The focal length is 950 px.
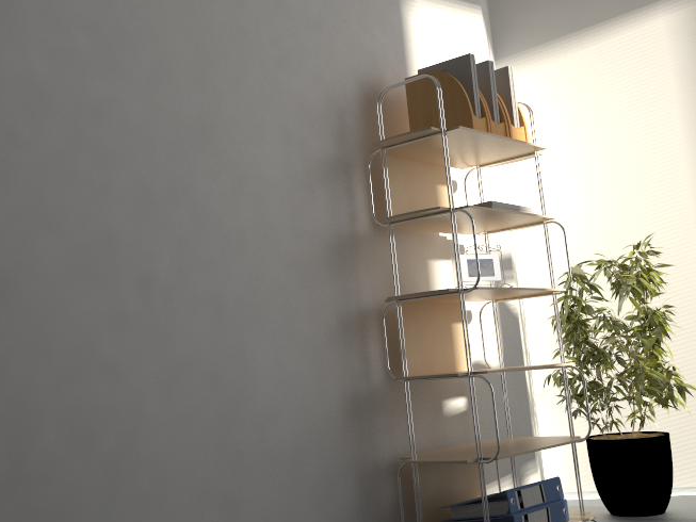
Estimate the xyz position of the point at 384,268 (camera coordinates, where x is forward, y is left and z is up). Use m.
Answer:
(3.21, -0.12, -0.03)

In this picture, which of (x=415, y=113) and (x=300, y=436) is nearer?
(x=300, y=436)

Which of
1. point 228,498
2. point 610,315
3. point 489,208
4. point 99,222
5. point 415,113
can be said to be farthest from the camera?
point 610,315

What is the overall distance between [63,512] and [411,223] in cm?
146

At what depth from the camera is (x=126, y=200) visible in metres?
2.41

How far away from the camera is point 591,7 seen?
4.69 meters

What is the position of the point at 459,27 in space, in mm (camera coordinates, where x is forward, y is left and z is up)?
(3840, -455, 952)

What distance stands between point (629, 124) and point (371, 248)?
2.01 metres

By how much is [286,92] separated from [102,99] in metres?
0.72

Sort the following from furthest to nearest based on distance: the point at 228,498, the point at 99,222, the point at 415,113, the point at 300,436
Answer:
the point at 415,113
the point at 300,436
the point at 228,498
the point at 99,222

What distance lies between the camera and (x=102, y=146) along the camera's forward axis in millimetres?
2370

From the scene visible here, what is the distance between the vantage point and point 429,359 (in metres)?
3.22

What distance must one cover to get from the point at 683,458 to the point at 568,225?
1.17 m

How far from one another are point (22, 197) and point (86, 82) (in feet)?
1.22

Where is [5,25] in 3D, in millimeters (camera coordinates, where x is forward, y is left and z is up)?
(2193, 819, 565)

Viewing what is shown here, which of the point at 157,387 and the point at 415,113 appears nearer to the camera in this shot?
the point at 157,387

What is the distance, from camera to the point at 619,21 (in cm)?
466

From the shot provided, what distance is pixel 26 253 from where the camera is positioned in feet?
7.08

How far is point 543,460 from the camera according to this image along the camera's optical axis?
4.47 m

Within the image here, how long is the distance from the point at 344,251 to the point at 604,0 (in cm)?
242

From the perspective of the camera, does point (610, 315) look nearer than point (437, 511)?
No

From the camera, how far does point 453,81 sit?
3118 mm

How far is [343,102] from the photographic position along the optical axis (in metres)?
3.17
